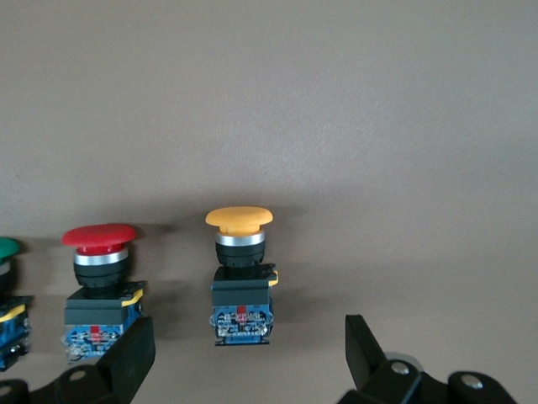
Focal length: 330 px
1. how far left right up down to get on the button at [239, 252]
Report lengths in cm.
That's 0.8 centimetres left and 2.8 centimetres up.
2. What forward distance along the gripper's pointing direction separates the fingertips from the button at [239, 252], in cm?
3.1 centimetres.
